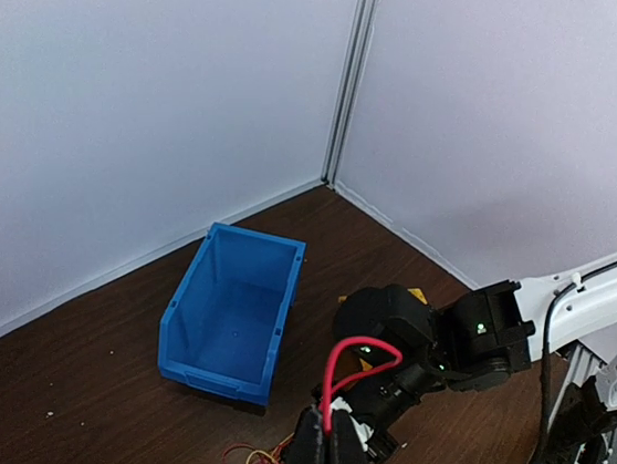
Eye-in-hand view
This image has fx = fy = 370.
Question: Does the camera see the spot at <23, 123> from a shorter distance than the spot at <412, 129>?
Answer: Yes.

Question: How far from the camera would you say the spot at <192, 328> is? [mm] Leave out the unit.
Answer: 537

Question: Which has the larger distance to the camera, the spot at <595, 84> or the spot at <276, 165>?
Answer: spot at <276, 165>

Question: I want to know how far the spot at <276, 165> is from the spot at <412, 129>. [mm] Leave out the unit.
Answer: 305

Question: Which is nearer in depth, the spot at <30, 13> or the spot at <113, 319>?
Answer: spot at <30, 13>

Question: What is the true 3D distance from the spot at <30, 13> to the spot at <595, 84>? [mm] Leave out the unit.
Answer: 809

